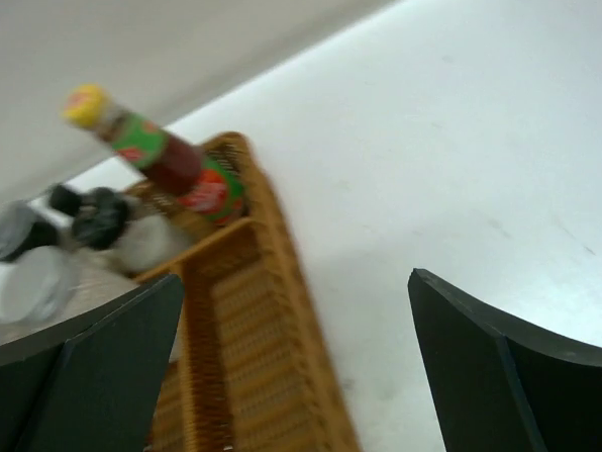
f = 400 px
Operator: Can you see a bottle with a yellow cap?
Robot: Yes, there is one.
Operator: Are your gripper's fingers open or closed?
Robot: They are open.
Operator: How far off is the surface at (357, 421) from whoever took this picture?
Robot: The depth is 28.8cm.
Operator: Estimate the distance that separates the surface at (306, 425) and the surface at (357, 421).
Robot: It comes to 3.7cm.
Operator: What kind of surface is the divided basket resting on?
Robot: A plain white surface.
